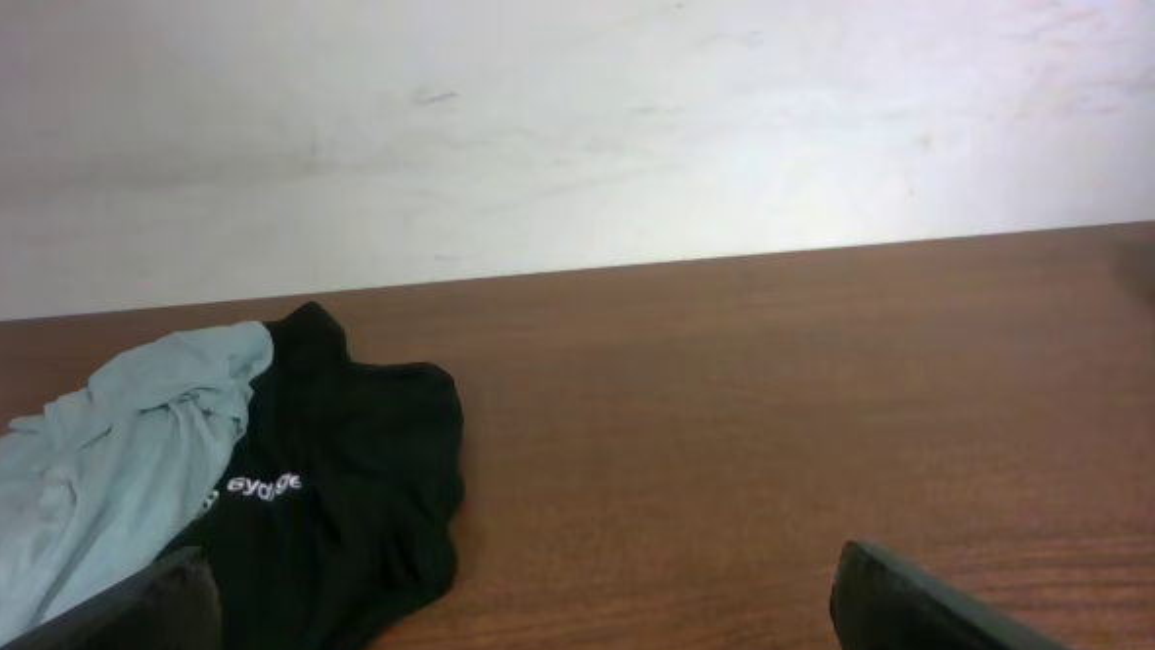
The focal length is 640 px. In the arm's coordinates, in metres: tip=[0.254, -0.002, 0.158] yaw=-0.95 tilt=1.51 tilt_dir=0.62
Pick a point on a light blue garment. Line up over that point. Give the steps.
Light blue garment: at (47, 515)
Where the gripper would land: below the image
Error right in the image ~ -0.261 m
Error up in the image ~ 0.178 m
Image right, in the arm's axes = (cos(yaw), sin(yaw)) = (cos(-0.95), sin(-0.95)) = (0.582, -0.813)
Image up, in the arm's axes = (-sin(yaw), cos(yaw)) = (0.813, 0.582)
Move = error right * image right + error up * image up = -0.261 * (0.582, -0.813) + 0.178 * (0.813, 0.582) = (-0.007, 0.316) m
New position = tip + move = (0.254, -0.002) + (-0.007, 0.316) = (0.247, 0.314) m
Distance to move = sqrt((-0.007)**2 + 0.316**2) = 0.316 m
Lined up before the move (within 0.02 m)? 0.316 >= 0.02, so no
